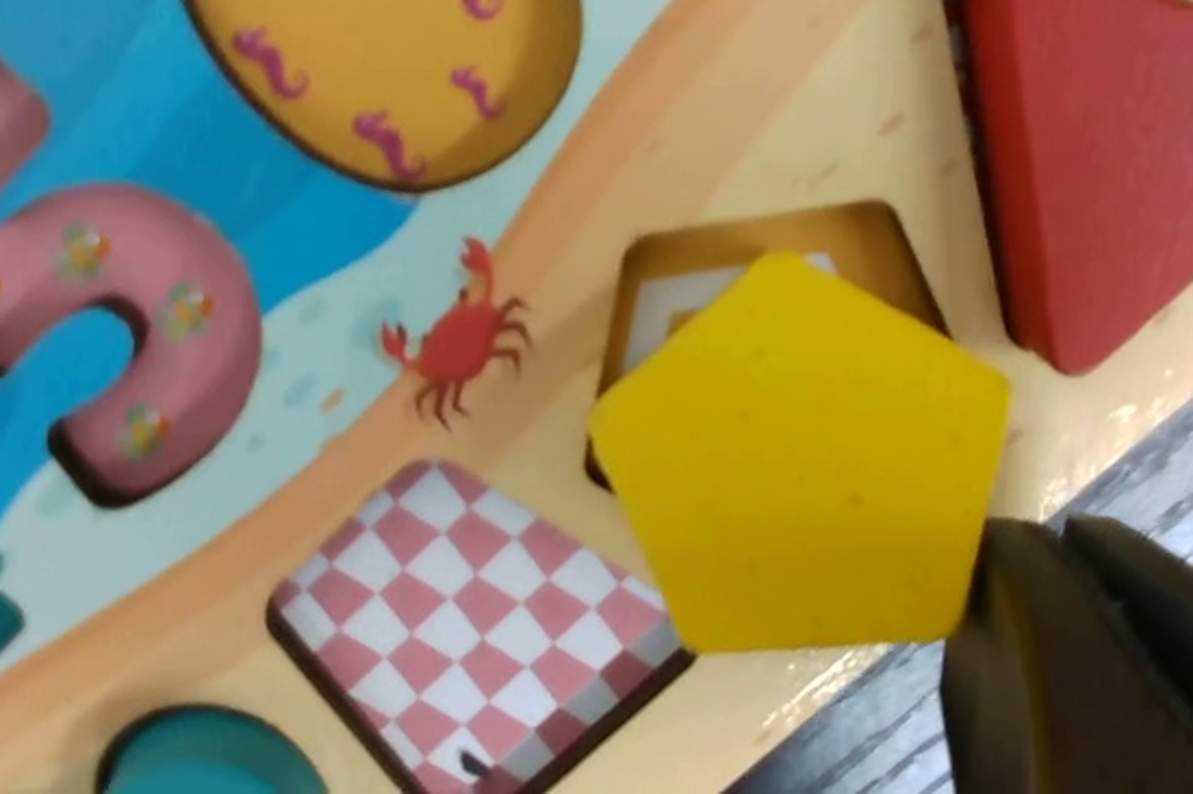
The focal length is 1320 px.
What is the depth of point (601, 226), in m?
0.113
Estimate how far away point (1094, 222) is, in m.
0.107
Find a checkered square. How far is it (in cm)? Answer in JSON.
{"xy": [465, 625], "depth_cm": 12.4}
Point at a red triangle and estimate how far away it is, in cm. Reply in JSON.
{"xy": [1096, 77], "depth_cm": 10.5}
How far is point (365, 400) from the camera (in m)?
0.116
